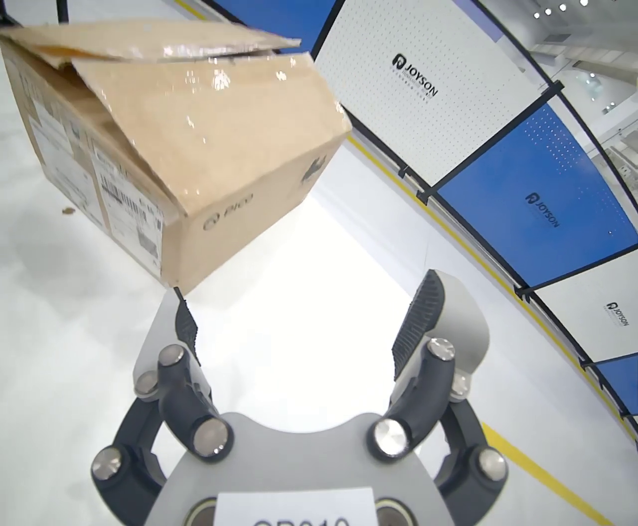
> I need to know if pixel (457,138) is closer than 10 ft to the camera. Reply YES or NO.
YES
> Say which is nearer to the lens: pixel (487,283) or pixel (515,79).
pixel (515,79)
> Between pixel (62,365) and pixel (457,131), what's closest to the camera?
pixel (62,365)
